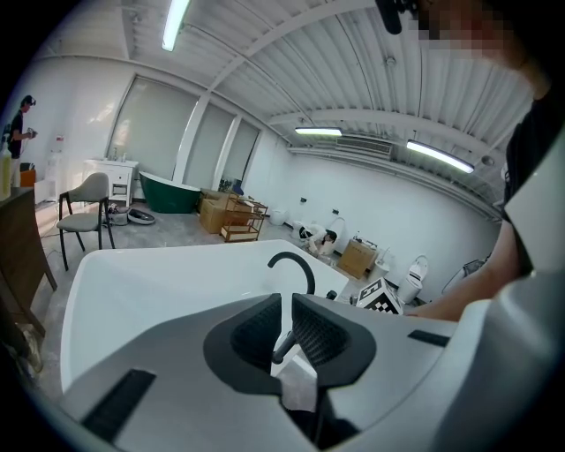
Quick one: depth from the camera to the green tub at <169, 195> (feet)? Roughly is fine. 7
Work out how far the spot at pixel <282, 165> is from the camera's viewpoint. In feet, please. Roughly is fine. 15
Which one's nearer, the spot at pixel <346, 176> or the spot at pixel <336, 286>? spot at pixel <336, 286>
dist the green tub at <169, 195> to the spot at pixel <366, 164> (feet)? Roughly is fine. 15
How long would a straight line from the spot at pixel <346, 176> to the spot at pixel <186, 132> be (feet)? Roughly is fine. 14
